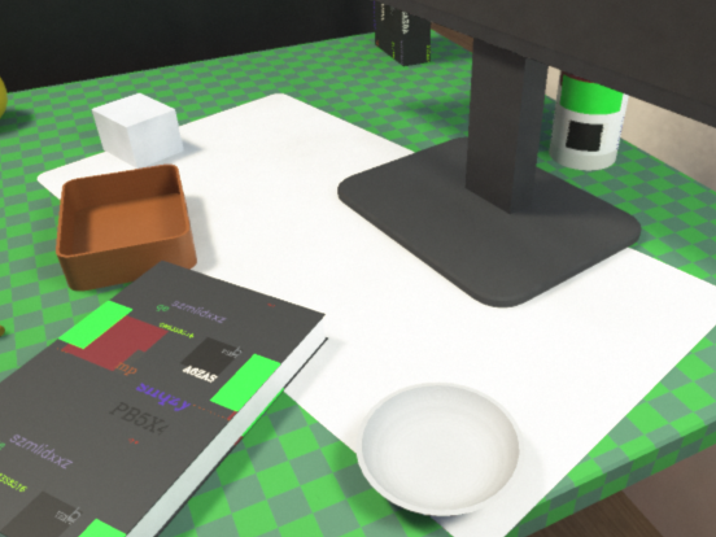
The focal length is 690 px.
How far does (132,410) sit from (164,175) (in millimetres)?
278

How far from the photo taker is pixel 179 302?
46.2 centimetres

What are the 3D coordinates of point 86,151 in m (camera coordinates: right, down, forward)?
(-0.269, -0.116, 0.704)

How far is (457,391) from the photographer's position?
0.39m

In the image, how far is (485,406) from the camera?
0.38 meters

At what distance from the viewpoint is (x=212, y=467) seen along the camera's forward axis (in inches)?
14.78

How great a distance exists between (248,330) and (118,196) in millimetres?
243

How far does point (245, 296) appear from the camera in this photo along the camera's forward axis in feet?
1.52

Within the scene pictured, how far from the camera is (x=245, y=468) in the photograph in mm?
376

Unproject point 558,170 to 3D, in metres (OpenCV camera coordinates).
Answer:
(0.187, -0.091, 0.633)

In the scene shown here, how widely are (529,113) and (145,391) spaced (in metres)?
0.33

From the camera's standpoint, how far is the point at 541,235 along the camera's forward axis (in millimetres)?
529

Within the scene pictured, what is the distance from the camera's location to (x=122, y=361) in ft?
1.37

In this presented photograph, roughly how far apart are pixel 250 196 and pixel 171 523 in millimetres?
328

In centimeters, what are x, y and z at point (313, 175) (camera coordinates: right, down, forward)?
(-4.1, -8.6, 64.3)

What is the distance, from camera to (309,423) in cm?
40.0
